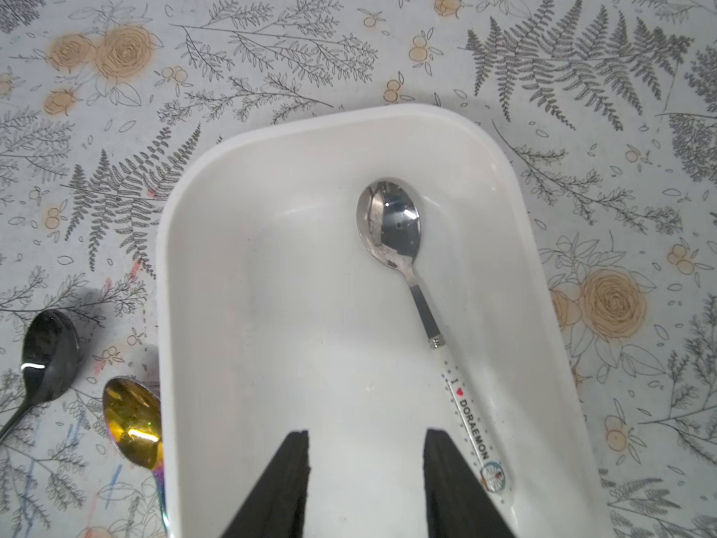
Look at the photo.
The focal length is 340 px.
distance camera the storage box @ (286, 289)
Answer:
About 8.1in.
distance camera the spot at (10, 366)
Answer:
About 8.4in.
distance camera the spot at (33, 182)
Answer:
About 9.1in.
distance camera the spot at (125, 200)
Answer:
About 8.9in.
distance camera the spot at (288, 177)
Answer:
About 7.4in.
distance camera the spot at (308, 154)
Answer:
About 6.8in.
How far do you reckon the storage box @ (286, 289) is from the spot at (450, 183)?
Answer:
About 4.4in.
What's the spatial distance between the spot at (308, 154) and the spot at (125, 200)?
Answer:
About 5.5in.
